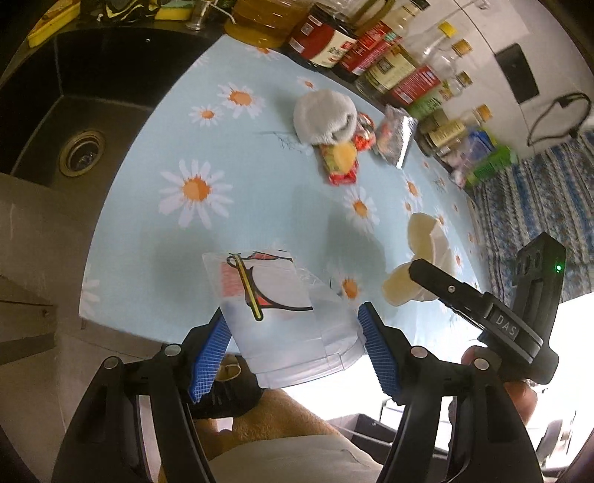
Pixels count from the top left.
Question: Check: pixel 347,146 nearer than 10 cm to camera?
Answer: No.

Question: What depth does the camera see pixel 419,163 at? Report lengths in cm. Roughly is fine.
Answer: 41 cm.

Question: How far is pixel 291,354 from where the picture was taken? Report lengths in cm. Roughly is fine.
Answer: 9 cm.

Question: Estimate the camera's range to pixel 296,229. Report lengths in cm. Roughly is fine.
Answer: 22 cm.

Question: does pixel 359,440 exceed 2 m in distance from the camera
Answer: No.

